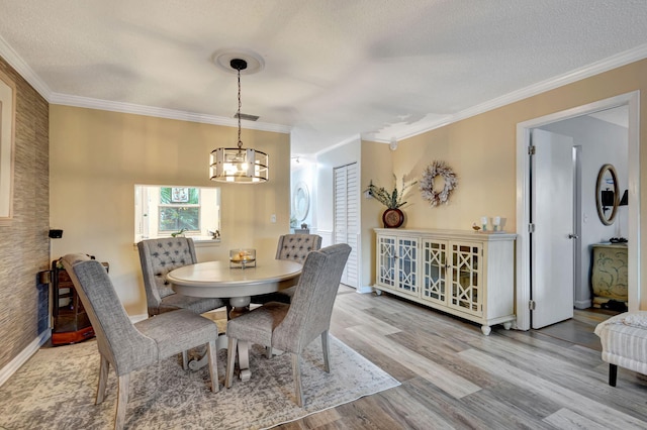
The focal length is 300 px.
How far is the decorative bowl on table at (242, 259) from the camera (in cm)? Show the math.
Edges: (229, 258), (256, 258)
Actual span ≈ 22.7 cm
Apparent span = 256 - 229 = 27 px
Depth = focal length · actual span / apparent span = 300 · 22.7 / 27 = 252.2 cm
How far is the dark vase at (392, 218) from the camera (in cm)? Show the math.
Edges: (381, 218), (405, 218)
Actual span ≈ 34.6 cm
Apparent span = 405 - 381 = 24 px
Depth = focal length · actual span / apparent span = 300 · 34.6 / 24 = 432.5 cm
